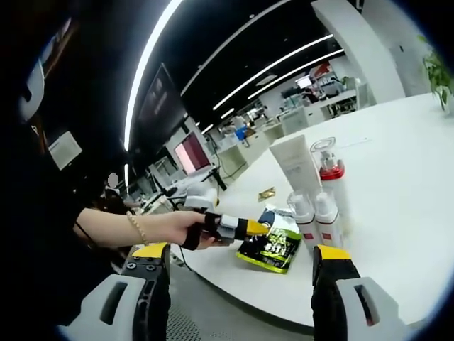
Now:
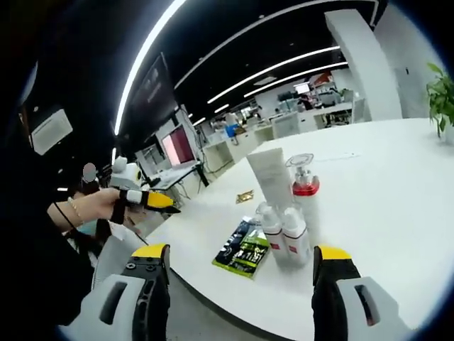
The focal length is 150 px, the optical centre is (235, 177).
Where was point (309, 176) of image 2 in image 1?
[334, 159]
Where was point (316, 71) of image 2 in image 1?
[315, 63]
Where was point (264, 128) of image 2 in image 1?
[273, 127]
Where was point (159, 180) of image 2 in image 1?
[176, 189]
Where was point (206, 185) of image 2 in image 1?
[223, 188]
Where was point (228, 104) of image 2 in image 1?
[233, 108]
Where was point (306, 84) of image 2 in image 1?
[307, 77]
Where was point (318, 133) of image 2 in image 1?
[328, 122]
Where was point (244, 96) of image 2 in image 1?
[248, 98]
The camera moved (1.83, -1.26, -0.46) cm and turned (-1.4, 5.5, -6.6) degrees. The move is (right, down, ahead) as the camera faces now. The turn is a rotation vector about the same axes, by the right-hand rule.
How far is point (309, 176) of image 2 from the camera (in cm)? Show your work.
Match in image 1: (334, 159)
Lens distortion: too large to triangulate
Depth ≈ 19.0 cm
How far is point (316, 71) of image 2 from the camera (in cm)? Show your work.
Match in image 1: (315, 63)
Lens distortion: too large to triangulate
Depth ≈ 382.0 cm
